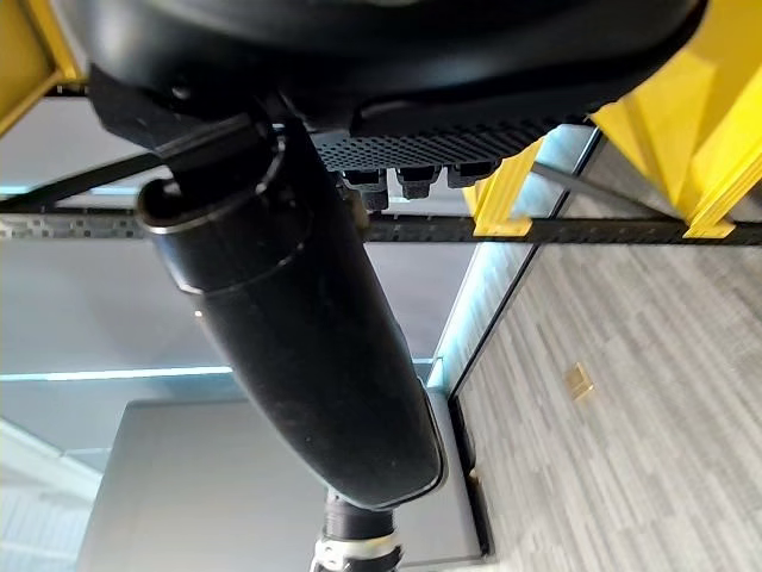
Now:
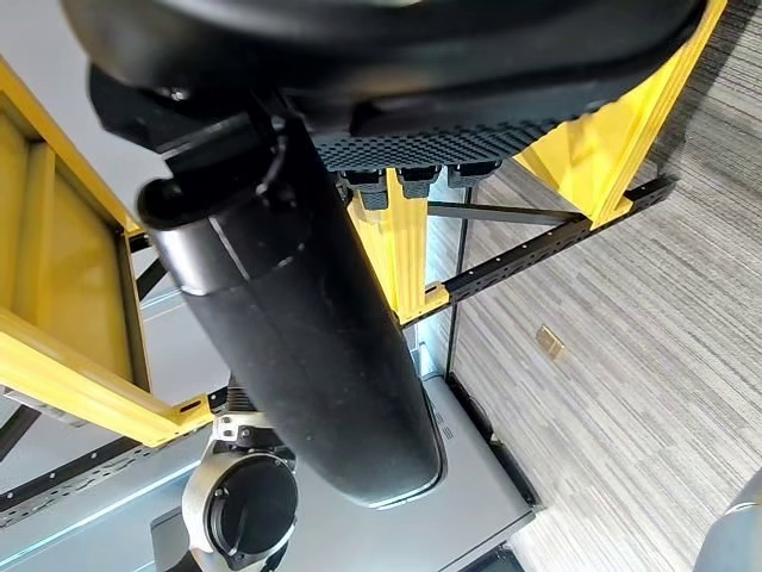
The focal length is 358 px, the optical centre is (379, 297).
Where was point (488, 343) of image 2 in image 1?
[509, 372]
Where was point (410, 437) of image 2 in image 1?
on the gripper
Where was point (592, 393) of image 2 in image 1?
[602, 444]
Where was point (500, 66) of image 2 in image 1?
on the gripper
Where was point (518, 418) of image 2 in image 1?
[508, 458]
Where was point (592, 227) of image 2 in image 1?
[684, 235]
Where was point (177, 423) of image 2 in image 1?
hidden
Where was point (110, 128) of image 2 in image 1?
on the gripper
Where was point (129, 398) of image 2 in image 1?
hidden
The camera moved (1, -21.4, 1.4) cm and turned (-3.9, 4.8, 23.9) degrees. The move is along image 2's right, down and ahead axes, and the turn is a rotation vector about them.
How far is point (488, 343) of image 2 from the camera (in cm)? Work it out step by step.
Same point in image 1: (509, 372)
Lens distortion: small
Without the rotation = (509, 372) rotated by (3.9, -4.8, -23.9) degrees = (489, 295)
Disparity in y = 295 - 343 = -48 px
Pixels from centre = 295 - 297 = -2 px
Depth = (focal length · move down - pixels from centre · move ahead) / disparity = (358 · (-21.4) - (-2) · 1.4) / (-48) = (-7661.2 - (-2.8)) / (-48) = -7658.4 / (-48) = 159.5 cm
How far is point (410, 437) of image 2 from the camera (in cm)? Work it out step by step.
Same point in image 1: it moves with the camera, so can't triangulate
Depth by eye ≈ 8.0 cm
